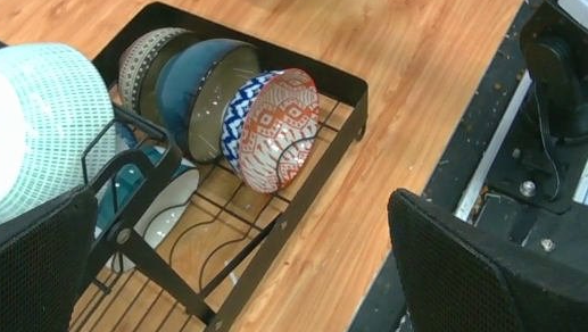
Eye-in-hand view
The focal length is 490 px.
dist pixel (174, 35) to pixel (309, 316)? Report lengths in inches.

11.4 in

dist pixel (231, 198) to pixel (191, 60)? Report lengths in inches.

5.6 in

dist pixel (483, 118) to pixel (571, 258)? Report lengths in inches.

6.1 in

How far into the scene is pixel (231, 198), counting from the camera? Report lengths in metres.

0.490 m

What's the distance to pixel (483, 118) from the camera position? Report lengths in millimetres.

521 mm

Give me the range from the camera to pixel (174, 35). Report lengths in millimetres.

462 mm

